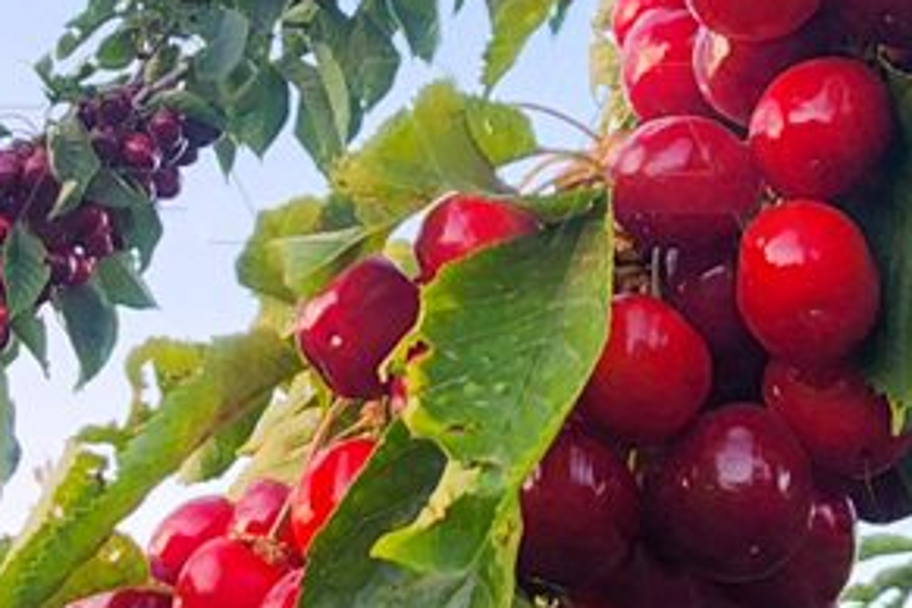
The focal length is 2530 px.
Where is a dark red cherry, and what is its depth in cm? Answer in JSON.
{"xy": [731, 496], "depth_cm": 33.4}
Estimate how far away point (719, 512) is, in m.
0.33
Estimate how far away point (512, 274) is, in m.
0.34
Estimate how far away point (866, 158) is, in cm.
35.2
